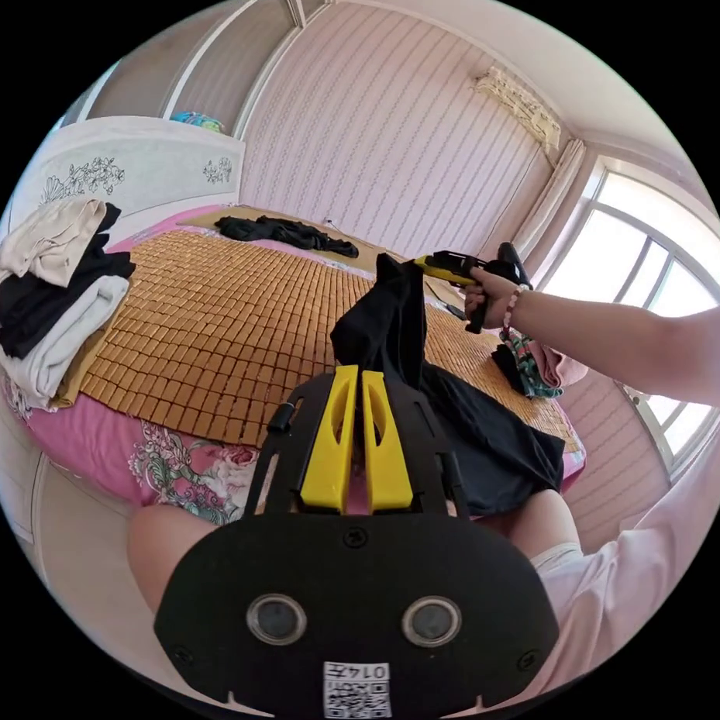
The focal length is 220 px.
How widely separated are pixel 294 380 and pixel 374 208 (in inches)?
82.83

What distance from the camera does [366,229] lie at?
2.003 m

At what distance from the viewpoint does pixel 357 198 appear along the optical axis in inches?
70.16

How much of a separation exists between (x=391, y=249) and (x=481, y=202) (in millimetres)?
1169

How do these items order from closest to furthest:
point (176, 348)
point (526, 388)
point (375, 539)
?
point (375, 539) < point (176, 348) < point (526, 388)

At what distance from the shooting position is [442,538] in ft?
0.142

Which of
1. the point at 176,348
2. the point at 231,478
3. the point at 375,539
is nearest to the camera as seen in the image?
the point at 375,539

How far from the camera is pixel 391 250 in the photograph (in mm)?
2148

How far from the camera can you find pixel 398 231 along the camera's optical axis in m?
2.027

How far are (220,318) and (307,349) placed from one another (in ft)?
0.776

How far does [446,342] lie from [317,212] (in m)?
1.834

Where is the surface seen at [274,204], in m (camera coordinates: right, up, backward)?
(-0.833, 1.510, -1.730)

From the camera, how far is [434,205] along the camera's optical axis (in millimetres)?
1841

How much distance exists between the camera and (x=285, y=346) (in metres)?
0.502

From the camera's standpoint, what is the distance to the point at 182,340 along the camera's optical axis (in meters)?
0.385

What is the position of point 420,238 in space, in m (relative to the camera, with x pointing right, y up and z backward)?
(0.639, 1.304, -2.080)

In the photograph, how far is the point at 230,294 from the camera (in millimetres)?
566

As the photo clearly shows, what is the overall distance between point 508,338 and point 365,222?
175.7 cm

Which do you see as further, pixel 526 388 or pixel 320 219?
pixel 320 219

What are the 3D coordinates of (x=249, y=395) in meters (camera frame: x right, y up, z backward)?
(-0.204, -0.065, -0.372)

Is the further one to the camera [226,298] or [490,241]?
[490,241]

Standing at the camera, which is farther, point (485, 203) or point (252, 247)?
point (485, 203)

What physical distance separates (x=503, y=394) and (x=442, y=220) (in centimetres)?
201.0
